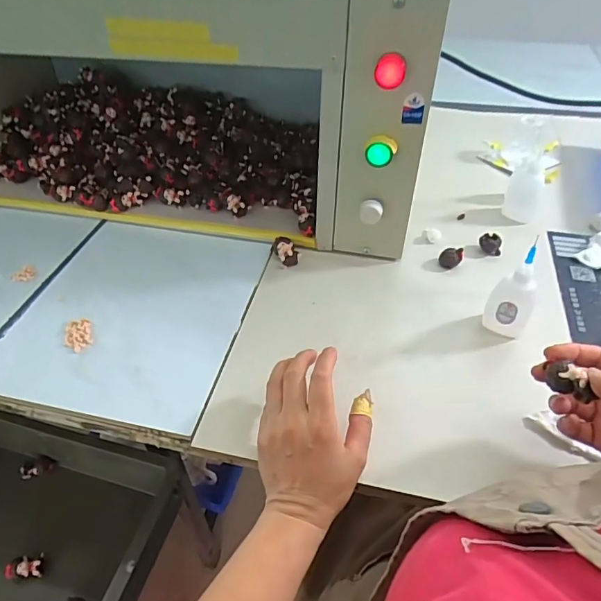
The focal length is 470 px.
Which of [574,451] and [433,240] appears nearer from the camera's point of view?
[574,451]

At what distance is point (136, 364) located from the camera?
0.484 m

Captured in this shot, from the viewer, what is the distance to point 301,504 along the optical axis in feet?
1.173

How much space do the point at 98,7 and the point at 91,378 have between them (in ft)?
1.189

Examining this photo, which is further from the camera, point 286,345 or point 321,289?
point 321,289

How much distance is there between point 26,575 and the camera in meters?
0.591

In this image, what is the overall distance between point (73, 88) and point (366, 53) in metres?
0.558

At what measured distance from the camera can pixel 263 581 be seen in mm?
310

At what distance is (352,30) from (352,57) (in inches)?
0.91

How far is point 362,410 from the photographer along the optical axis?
0.397m

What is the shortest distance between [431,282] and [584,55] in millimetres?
917

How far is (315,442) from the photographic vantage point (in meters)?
0.363

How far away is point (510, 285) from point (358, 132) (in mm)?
216

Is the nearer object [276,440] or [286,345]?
[276,440]

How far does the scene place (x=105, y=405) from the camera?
0.439m

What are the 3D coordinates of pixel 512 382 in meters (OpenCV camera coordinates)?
(0.205, 0.080, 0.464)

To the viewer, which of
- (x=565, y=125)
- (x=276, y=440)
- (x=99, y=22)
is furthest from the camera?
(x=565, y=125)

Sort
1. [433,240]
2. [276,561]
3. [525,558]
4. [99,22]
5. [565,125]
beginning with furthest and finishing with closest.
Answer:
[565,125], [433,240], [99,22], [276,561], [525,558]

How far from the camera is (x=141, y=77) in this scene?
82.5 centimetres

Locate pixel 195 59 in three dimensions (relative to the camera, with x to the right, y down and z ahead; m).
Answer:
(-0.108, -0.246, 0.483)

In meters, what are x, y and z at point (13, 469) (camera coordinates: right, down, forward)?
(-0.434, 0.256, 0.694)

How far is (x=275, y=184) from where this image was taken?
2.152 feet

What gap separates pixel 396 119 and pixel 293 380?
0.286m
